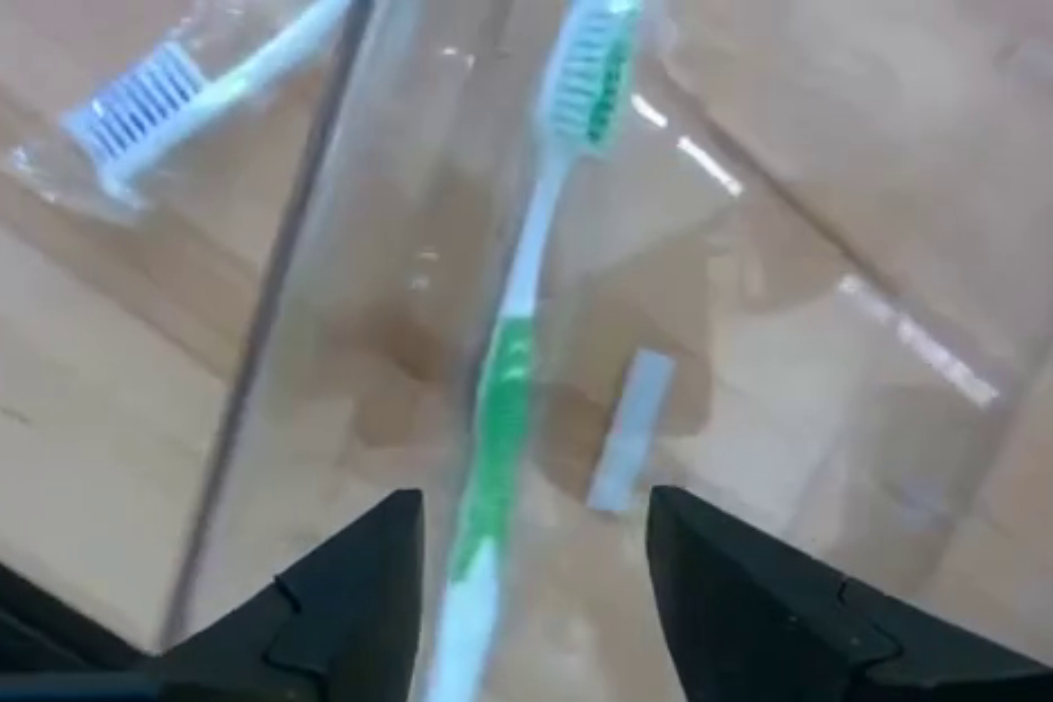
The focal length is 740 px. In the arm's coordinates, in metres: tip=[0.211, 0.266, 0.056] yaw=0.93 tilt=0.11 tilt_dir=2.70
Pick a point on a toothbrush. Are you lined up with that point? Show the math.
Toothbrush: at (589, 66)
Spot straight below the gripper: (536, 416)
Error right in the picture ≈ 0.008 m
Error up in the picture ≈ 0.071 m
Picture right, in the arm's axes = (cos(yaw), sin(yaw)) = (cos(0.93), sin(0.93)) = (0.598, 0.802)
Picture up, in the arm's axes = (-sin(yaw), cos(yaw)) = (-0.802, 0.598)
Move = error right * picture right + error up * picture up = 0.008 * (0.598, 0.802) + 0.071 * (-0.802, 0.598) = (-0.052, 0.049) m
New position = tip + move = (0.211, 0.266) + (-0.052, 0.049) = (0.159, 0.315) m
Length of the move = sqrt((-0.052)^2 + 0.049^2) = 0.071 m
Lined up (within 0.02 m)? 0.071 >= 0.02, so no
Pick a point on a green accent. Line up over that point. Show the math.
Green accent: at (503, 384)
Spot straight below the gripper: (536, 416)
Error right in the picture ≈ -0.007 m
Error up in the picture ≈ 0.008 m
Picture right, in the arm's axes = (cos(yaw), sin(yaw)) = (cos(0.93), sin(0.93)) = (0.598, 0.802)
Picture up, in the arm's axes = (-sin(yaw), cos(yaw)) = (-0.802, 0.598)
Move = error right * picture right + error up * picture up = -0.007 * (0.598, 0.802) + 0.008 * (-0.802, 0.598) = (-0.011, -0.001) m
New position = tip + move = (0.211, 0.266) + (-0.011, -0.001) = (0.200, 0.265) m
Length of the move = sqrt((-0.011)^2 + (-0.001)^2) = 0.011 m
Lined up already (within 0.02 m)? 0.011 < 0.02, so yes
